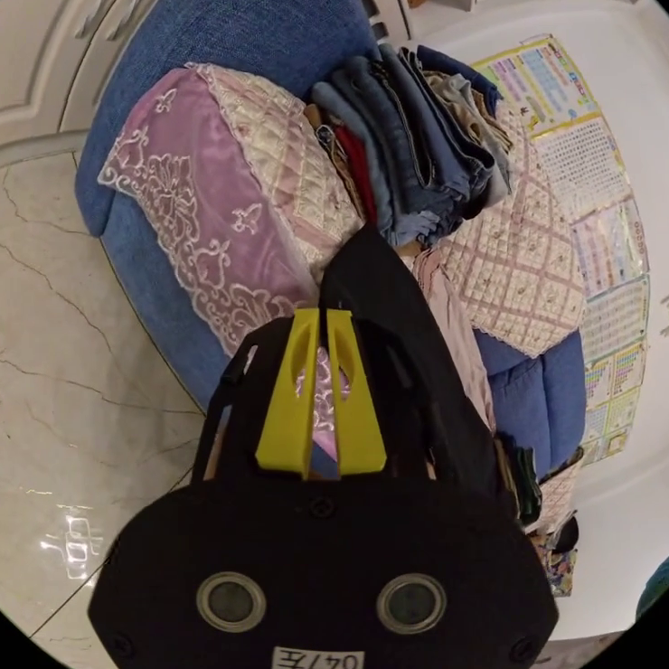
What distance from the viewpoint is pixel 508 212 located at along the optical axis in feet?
2.984

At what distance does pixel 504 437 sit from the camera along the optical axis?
4.326ft

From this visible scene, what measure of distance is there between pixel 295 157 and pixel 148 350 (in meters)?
0.895

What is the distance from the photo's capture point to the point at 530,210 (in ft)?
2.921

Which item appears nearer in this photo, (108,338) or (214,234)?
(214,234)

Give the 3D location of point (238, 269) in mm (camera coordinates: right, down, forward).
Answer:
(-154, -102, 381)

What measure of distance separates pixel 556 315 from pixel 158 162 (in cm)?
170.0

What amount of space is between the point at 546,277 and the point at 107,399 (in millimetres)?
1977

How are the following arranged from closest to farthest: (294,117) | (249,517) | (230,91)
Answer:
(249,517) → (230,91) → (294,117)

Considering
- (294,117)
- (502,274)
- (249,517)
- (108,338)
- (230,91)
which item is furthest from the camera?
(502,274)

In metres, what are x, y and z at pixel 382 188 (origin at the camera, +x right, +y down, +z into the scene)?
(0.118, -0.345, 0.540)

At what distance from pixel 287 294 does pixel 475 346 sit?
1.101m

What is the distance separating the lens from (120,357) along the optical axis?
0.774 meters

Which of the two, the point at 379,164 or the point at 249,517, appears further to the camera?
the point at 379,164

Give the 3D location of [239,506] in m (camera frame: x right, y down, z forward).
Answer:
(-0.022, 0.040, 0.049)

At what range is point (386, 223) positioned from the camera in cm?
57.5

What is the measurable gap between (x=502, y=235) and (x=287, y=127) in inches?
39.36

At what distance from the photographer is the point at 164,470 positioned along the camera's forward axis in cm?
76.9

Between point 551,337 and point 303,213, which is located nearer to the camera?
point 303,213

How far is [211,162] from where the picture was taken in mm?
338

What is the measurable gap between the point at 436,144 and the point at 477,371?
1.080 m

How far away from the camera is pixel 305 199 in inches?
16.63

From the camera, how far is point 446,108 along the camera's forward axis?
1.332 ft
